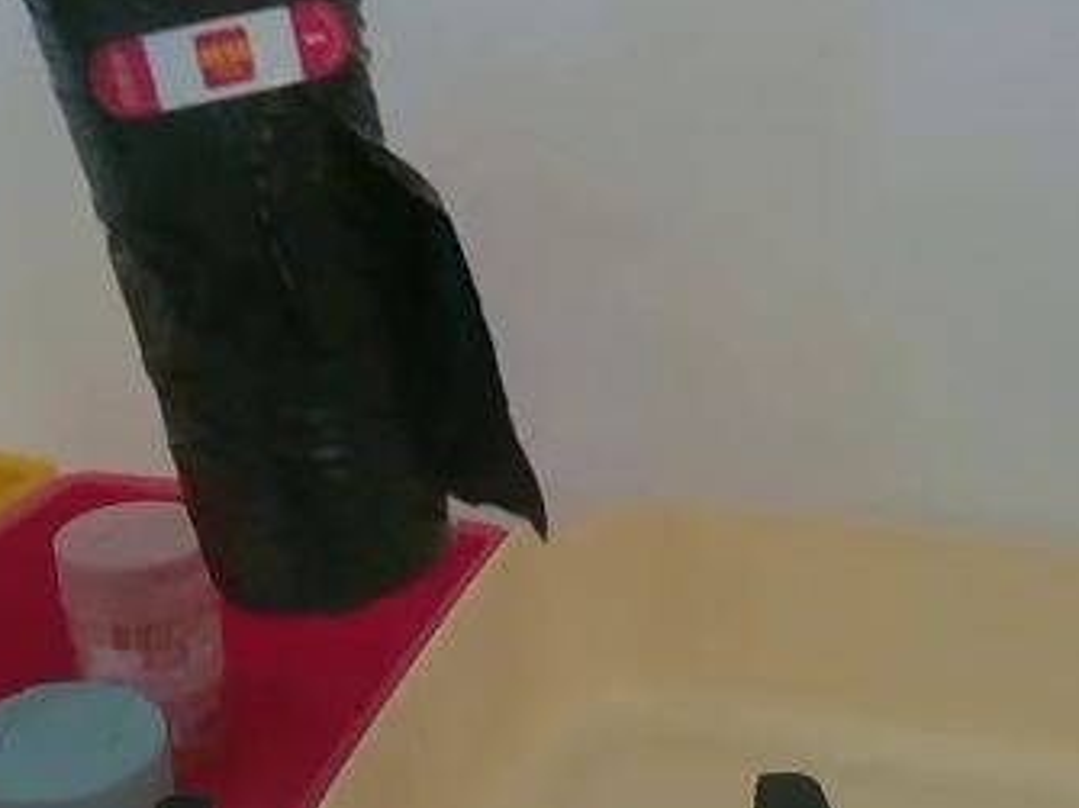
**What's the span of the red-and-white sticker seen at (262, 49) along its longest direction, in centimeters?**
3.6 cm

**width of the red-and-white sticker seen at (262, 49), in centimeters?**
1.0 cm

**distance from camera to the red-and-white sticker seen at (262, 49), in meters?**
0.170 m

